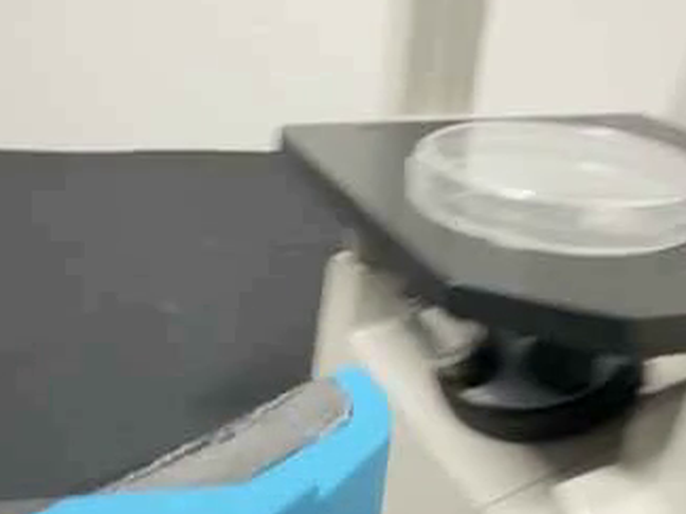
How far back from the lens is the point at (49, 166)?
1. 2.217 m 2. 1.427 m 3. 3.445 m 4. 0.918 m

4

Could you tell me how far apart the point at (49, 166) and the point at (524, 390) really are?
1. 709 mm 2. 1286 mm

1

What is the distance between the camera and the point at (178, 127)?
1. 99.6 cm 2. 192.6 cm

1

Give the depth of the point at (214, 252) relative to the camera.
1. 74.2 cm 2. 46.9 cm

1

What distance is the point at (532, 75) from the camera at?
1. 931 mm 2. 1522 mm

1

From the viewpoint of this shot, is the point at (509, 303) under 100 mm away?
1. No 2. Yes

1

